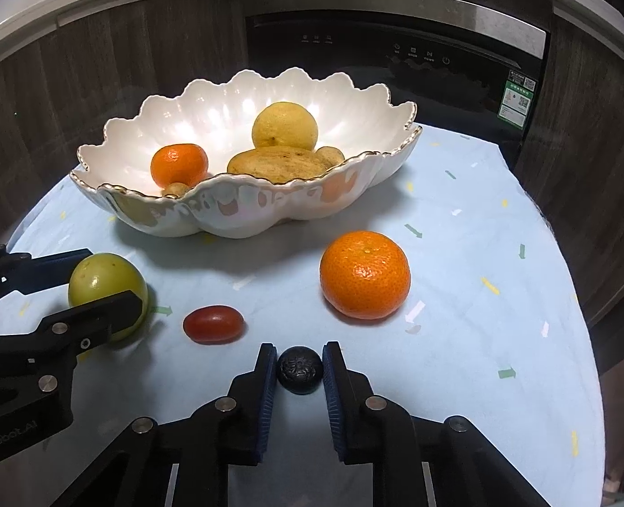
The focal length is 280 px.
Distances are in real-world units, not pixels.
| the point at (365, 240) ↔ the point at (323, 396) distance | 74 millimeters |
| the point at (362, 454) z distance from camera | 61 millimeters |
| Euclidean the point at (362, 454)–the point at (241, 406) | 39 millimeters |
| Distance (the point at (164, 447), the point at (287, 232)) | 146 millimeters |
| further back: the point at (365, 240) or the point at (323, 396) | the point at (365, 240) |
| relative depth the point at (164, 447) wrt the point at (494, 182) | -180 millimeters |
